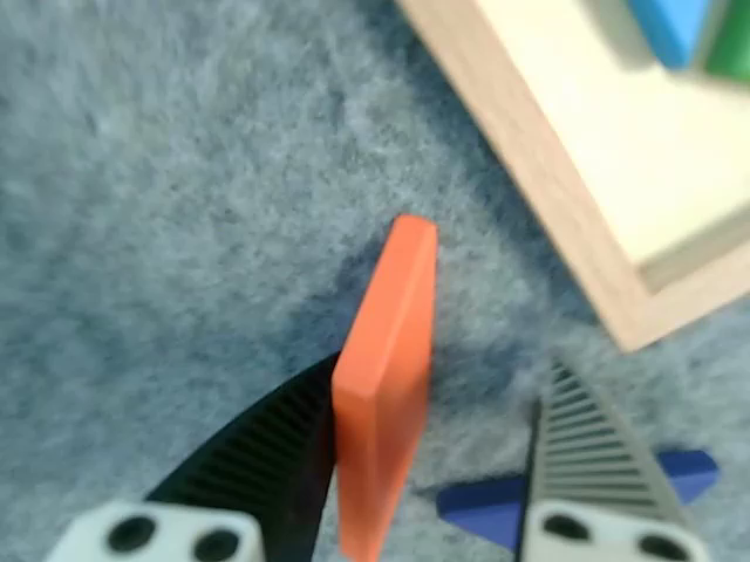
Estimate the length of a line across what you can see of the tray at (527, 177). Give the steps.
Actual size ≈ 3.2 cm
Opposite edges: (517, 182), (685, 75)
Apparent size = sqrt((685 - 517)^2 + (182 - 75)^2) = 199 px
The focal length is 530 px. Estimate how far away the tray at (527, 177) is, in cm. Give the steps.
Distance from the camera = focal length * actual size / apparent size = 530 * 3.2 / 199 = 8.5 cm
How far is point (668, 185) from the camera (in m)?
0.096
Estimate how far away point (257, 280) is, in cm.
11.0
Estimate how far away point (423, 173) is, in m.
0.099
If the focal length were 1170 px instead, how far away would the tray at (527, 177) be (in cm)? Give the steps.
Distance from the camera = focal length * actual size / apparent size = 1170 * 3.2 / 199 = 18.8 cm
